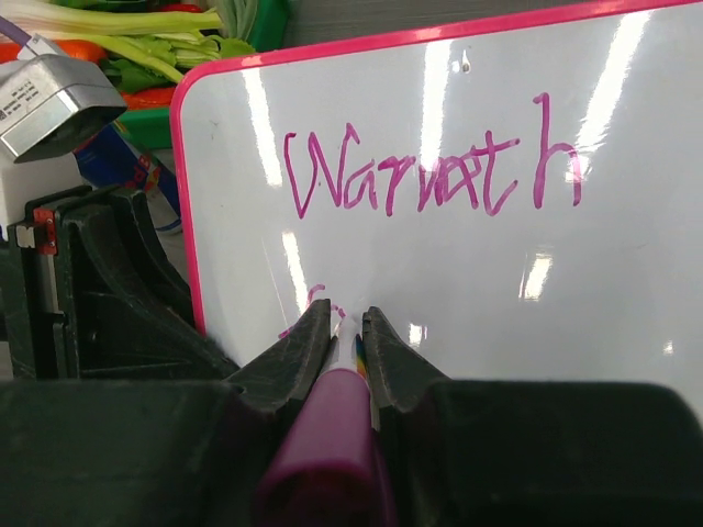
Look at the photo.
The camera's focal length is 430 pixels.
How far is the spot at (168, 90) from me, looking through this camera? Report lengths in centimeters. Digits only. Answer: 43.3
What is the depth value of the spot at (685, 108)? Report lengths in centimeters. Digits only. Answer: 15.4
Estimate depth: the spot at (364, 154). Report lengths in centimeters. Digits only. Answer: 19.0
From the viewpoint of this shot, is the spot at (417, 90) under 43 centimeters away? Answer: Yes
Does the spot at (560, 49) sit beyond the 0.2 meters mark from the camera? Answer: No
